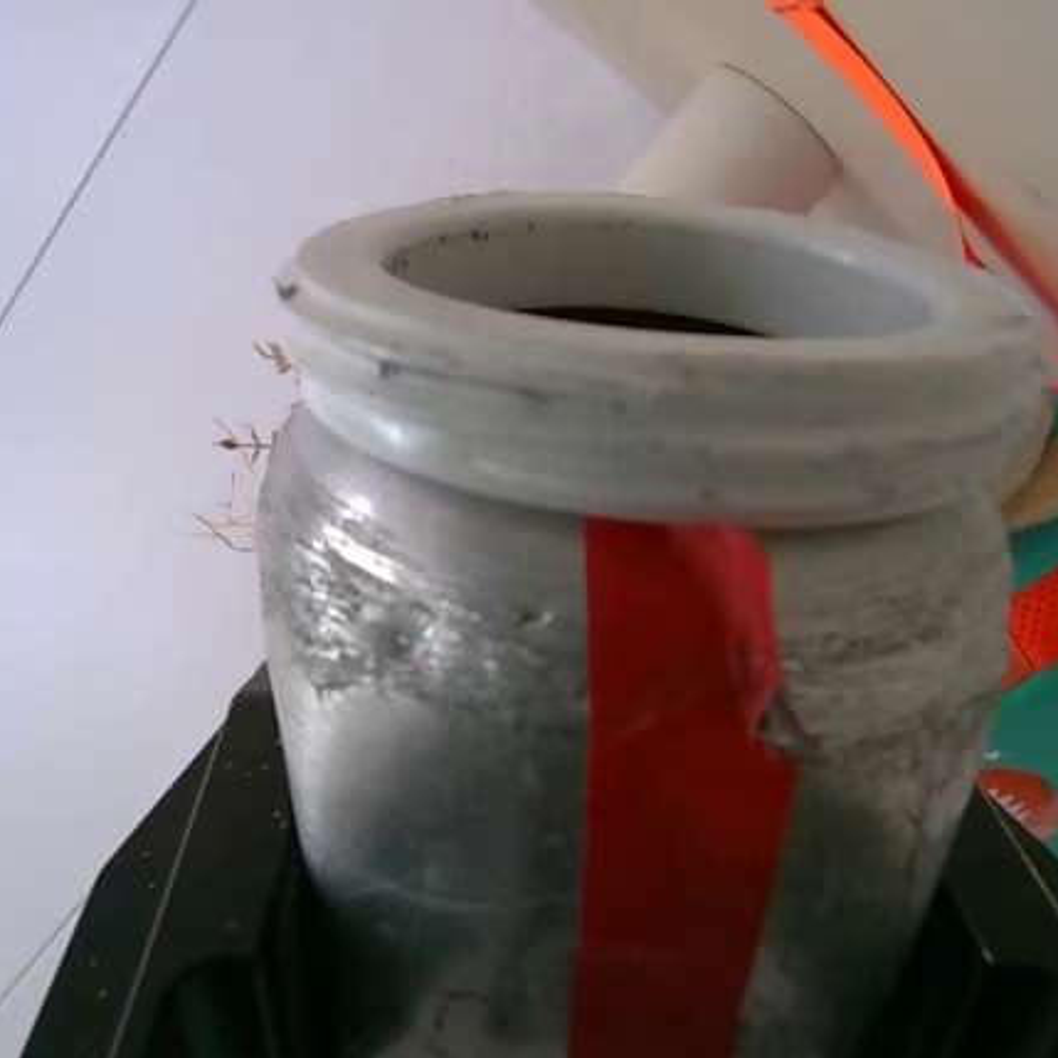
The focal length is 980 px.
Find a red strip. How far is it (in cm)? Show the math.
Position in the image: (672, 876)
Endpoints: (585, 852), (778, 860)
Apparent size = √((778 - 585)² + (860 - 852)²) = 193 px
Real size ≈ 1.1 cm
Depth = focal length × real size / apparent size = 980 × 1.1 / 193 = 5.6 cm
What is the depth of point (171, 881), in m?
0.062
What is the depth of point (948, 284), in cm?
6.3
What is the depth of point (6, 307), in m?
0.603
